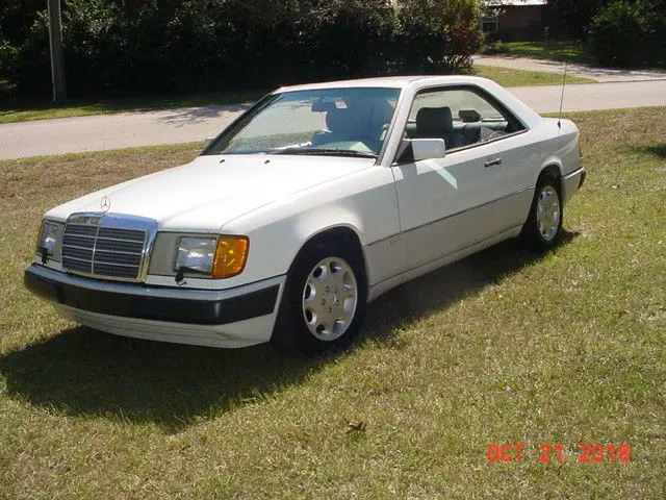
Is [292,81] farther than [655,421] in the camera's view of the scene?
Yes

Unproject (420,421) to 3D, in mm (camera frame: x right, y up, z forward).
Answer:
(395, -770, 3891)

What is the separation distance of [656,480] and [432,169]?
8.68 ft

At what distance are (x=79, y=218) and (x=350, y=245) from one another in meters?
1.49

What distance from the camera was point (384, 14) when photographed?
2545cm

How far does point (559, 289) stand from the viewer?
19.1 ft

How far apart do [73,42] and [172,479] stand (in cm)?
2219

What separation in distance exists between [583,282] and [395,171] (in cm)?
166

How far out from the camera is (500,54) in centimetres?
3800

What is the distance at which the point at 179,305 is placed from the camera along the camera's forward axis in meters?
4.23

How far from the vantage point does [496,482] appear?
3.33m

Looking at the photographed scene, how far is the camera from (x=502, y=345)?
4832 millimetres

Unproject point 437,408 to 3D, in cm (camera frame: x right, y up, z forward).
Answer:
(48, -73, 401)

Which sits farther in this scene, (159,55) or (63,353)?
(159,55)

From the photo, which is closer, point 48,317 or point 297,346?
point 297,346

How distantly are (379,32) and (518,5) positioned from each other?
2876 centimetres

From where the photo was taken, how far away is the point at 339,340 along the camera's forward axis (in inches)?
190

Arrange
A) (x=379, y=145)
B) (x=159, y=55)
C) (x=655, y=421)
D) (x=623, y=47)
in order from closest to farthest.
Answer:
(x=655, y=421), (x=379, y=145), (x=159, y=55), (x=623, y=47)

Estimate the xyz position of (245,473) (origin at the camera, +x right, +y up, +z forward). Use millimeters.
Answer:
(-358, -909, 3523)

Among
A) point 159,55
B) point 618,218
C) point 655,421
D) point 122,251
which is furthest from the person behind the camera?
point 159,55

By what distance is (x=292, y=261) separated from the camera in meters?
4.49

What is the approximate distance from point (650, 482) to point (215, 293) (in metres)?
2.12

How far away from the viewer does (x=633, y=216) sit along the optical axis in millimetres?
7852
